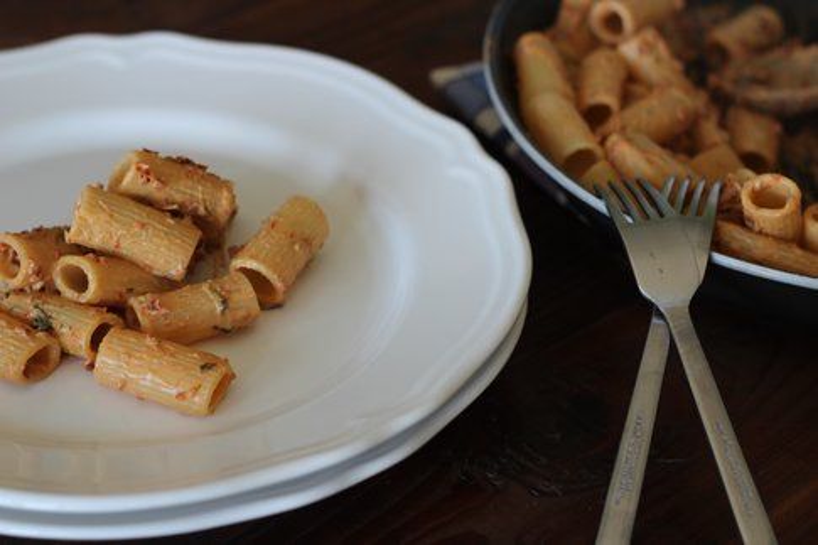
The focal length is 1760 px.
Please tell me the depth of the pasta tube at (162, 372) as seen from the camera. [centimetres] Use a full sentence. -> The pasta tube at (162, 372) has a depth from the camera of 55.4 centimetres.
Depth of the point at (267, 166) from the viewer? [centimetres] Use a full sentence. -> The point at (267, 166) is at a depth of 68.3 centimetres.
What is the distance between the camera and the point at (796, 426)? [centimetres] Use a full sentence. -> The scene depth at the point at (796, 426) is 58.8 centimetres.
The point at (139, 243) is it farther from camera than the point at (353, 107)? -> No.
